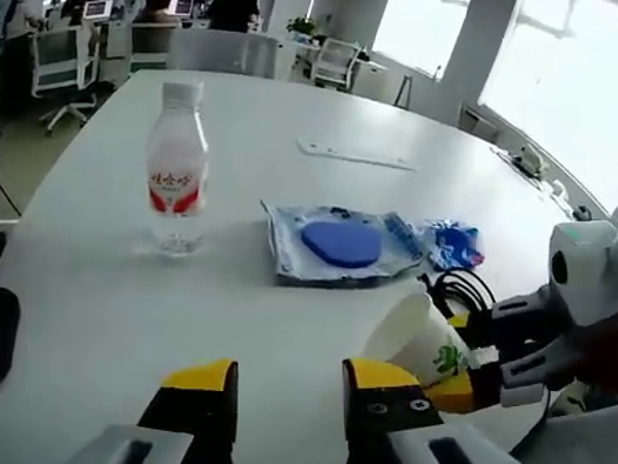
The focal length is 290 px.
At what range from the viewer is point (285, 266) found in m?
0.30

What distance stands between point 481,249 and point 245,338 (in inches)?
16.27

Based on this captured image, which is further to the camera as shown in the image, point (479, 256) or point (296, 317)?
point (479, 256)

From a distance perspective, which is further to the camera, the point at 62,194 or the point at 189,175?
the point at 62,194

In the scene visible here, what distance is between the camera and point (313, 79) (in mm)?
3016

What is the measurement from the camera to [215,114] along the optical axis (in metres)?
0.58

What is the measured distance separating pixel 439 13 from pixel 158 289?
420.6 cm

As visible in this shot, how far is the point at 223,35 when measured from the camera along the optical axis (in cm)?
87.7

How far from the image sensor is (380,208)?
469 mm

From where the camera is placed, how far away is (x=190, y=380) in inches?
3.24

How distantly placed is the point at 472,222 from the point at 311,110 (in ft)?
1.68

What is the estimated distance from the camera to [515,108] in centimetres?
209.7

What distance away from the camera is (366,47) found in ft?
13.29

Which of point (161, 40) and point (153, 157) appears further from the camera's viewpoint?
point (161, 40)

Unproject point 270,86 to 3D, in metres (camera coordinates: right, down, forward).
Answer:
(-0.124, -0.491, 0.887)

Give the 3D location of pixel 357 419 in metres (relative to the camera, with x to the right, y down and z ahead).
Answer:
(0.016, 0.058, 0.076)

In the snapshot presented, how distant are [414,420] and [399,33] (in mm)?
4632
